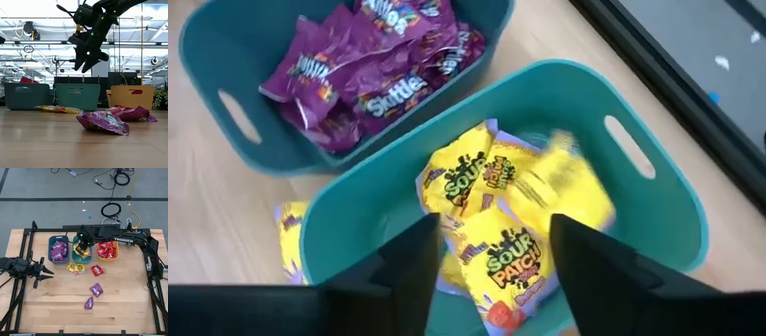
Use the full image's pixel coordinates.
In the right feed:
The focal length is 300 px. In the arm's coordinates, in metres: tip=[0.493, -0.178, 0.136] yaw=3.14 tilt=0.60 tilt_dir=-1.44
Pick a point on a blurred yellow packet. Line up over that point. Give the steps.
Blurred yellow packet: pixel (570, 182)
Spot straight below the gripper: (496, 230)
Gap right in the image ≈ 0.049 m
Gap up in the image ≈ 0.031 m
Image right, in the arm's axes = (cos(yaw), sin(yaw)) = (cos(3.14), sin(3.14)) = (-1.000, 0.002)
Image up, in the arm's axes = (-sin(yaw), cos(yaw)) = (-0.002, -1.000)
Move = gap right * image right + gap up * image up = 0.049 * (-1.000, 0.002) + 0.031 * (-0.002, -1.000) = (-0.049, -0.031) m
Goal = tip + move = (0.493, -0.178) + (-0.049, -0.031) = (0.444, -0.209) m
Length of the move = sqrt((-0.049)^2 + (-0.031)^2) = 0.058 m
Already lined up (within 0.02 m)? 0.058 >= 0.02, so no
